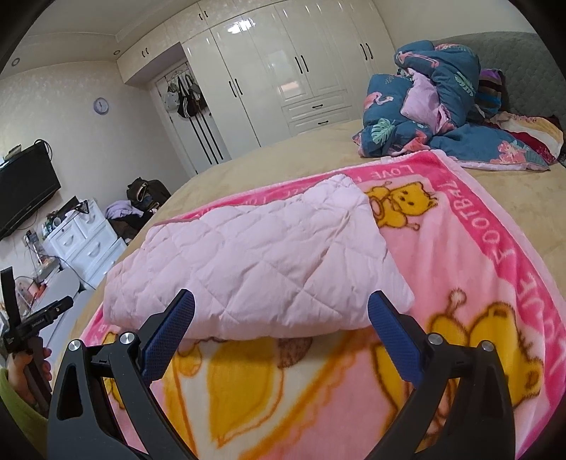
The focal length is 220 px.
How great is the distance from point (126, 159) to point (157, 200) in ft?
2.544

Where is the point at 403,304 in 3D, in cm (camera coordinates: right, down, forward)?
(13.1, 7.7, 19.7)

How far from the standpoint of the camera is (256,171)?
3.456 feet

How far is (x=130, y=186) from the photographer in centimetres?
195.1

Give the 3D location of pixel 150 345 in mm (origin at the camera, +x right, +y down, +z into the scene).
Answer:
(-51, 44, 65)

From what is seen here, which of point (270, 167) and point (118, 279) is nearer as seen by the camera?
point (118, 279)

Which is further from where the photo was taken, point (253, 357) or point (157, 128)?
point (157, 128)

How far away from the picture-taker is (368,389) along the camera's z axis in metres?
0.174

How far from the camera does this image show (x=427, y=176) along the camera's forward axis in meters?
0.452

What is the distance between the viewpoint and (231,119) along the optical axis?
2.283 meters

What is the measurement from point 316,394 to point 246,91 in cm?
264.8

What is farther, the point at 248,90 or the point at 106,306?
the point at 248,90

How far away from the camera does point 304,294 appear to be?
0.226 meters

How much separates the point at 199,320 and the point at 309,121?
250.7 cm

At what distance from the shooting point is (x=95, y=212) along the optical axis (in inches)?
48.46

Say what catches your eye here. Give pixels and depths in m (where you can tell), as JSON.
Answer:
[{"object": "pale pink quilted garment", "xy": [255, 262], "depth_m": 0.275}, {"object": "pink blanket", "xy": [471, 269]}]

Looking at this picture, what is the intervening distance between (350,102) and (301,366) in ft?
8.640

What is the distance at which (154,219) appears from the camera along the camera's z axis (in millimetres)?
1055
